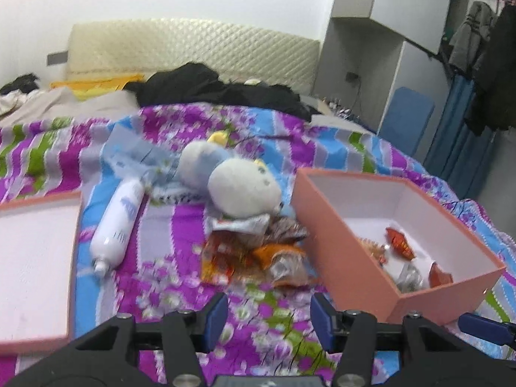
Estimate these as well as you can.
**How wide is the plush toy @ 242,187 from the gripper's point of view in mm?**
around 98 mm

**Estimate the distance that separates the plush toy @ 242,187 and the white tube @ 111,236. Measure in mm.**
around 222 mm

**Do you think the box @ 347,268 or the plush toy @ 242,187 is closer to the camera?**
the box

